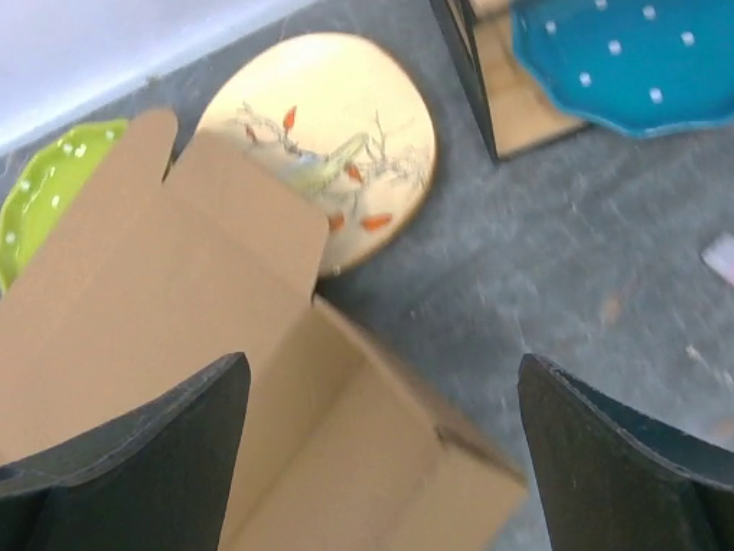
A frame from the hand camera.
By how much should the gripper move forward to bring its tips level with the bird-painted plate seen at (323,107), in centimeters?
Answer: Approx. 32.5cm.
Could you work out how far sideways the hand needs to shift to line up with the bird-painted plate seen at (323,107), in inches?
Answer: 1.9in left, roughly.
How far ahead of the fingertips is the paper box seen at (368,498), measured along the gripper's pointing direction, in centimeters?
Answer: Roughly 6.3cm ahead of the tips.
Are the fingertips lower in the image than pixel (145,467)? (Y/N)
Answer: N.
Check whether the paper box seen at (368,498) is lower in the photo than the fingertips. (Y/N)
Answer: Y.
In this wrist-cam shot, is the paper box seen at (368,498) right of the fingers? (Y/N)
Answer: N.
